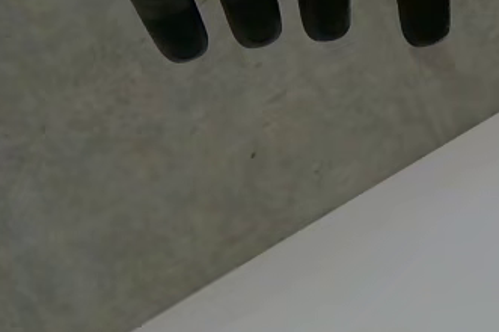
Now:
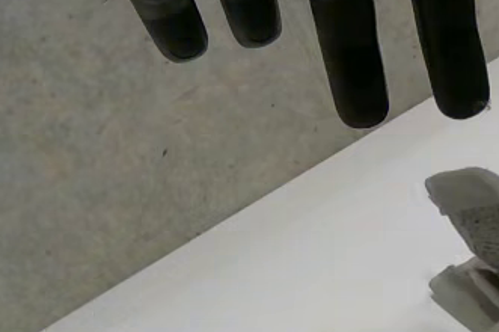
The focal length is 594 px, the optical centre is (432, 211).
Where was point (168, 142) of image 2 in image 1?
[256, 145]
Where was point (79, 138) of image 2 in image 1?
[171, 139]
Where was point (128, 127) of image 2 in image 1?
[219, 129]
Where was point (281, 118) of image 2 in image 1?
[366, 123]
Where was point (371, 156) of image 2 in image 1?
[462, 161]
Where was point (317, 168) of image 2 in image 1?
[401, 173]
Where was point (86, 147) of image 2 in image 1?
[178, 148]
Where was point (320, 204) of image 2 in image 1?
[416, 209]
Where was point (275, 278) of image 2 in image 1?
[386, 282]
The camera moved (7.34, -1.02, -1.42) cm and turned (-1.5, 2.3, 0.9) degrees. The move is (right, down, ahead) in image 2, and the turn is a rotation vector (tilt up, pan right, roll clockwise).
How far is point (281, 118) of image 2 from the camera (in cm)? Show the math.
In image 1: (366, 123)
Lens distortion: small
With the camera's turn undone = (366, 123) rotated by (1.5, -2.3, -0.9) degrees = (340, 108)
Disparity in x = 340 − 281 = 59 px
Pixels from centre = 340 − 432 = -92 px
Depth = (focal length × move right − pixels from centre × move ahead) ÷ disparity = (594 × 7.34 − (-92) × (-1.42)) ÷ 59 = (4359.96 − 130.64) ÷ 59 = 4229.32 ÷ 59 = 71.7 cm
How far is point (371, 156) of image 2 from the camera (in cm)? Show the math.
In image 1: (462, 161)
Lens distortion: small
With the camera's turn undone = (462, 161) rotated by (1.5, -2.3, -0.9) degrees = (437, 145)
Disparity in x = 437 − 371 = 66 px
Pixels from centre = 437 − 432 = 5 px
Depth = (focal length × move right − pixels from centre × move ahead) ÷ disparity = (594 × 7.34 − 5 × (-1.42)) ÷ 66 = (4359.96 − (-7.1)) ÷ 66 = 4367.06 ÷ 66 = 66.2 cm
